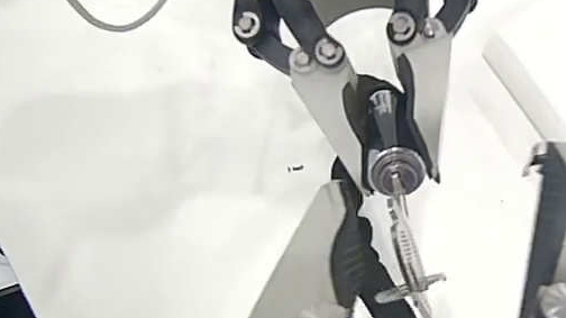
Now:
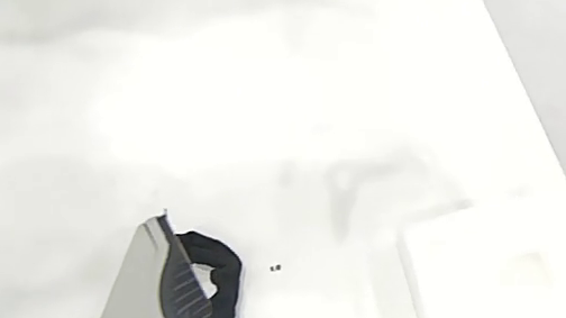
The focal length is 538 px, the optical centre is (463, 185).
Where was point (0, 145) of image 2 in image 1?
[5, 64]
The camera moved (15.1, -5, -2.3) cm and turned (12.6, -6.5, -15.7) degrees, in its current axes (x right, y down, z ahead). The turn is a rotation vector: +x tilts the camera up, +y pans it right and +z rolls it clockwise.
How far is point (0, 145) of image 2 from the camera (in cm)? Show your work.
Same point in image 1: (5, 64)
Lens distortion: too large to triangulate
Depth by eye ≈ 49.5 cm
